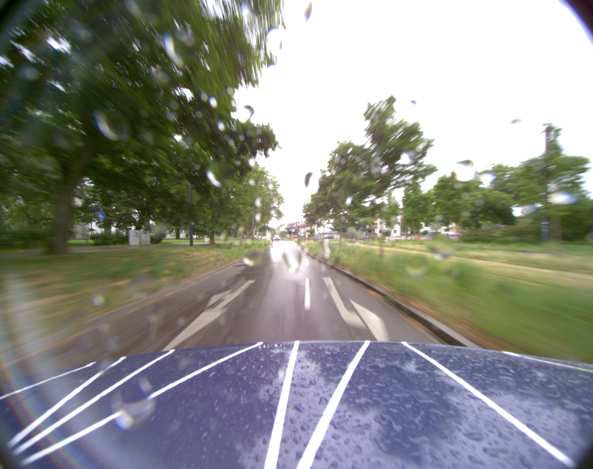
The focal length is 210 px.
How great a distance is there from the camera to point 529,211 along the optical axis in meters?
25.1

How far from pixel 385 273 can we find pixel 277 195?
5055 cm

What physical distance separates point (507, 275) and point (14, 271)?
16.4 metres

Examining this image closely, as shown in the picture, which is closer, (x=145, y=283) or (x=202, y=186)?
(x=145, y=283)

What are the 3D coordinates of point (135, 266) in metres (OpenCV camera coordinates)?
(-5.77, 1.05, 7.40)

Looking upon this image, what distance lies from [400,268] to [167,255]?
11768mm

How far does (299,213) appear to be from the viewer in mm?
28966

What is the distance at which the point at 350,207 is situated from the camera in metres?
13.8

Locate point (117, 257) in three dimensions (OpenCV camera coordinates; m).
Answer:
(-8.59, 0.97, 9.91)

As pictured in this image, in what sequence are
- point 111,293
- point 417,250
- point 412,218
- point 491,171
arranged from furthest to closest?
point 491,171, point 412,218, point 417,250, point 111,293

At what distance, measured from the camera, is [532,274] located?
8.30m

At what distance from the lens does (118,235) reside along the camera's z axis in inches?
757

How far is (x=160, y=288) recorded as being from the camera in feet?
21.2

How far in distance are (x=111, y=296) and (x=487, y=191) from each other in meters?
36.0

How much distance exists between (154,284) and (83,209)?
5169mm

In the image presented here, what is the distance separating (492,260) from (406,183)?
363 inches

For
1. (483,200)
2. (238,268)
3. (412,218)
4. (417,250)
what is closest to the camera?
(238,268)

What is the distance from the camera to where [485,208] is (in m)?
27.6

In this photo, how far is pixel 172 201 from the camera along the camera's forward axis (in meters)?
12.3

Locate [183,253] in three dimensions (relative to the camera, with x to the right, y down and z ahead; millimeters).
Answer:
(-7299, 1086, 13331)

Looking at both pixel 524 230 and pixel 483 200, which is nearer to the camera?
pixel 524 230

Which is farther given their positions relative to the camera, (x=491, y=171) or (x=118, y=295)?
(x=491, y=171)

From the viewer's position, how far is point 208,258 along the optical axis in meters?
12.7
